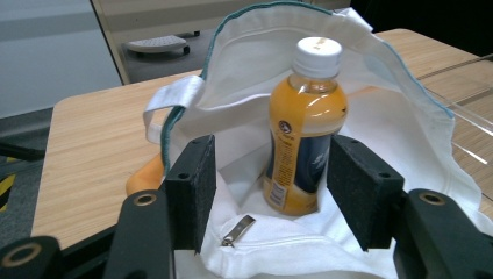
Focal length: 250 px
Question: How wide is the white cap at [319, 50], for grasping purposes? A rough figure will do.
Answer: Approximately 29mm

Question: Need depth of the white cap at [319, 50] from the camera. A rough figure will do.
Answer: Approximately 161mm

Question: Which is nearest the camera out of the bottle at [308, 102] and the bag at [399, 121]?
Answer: The bottle

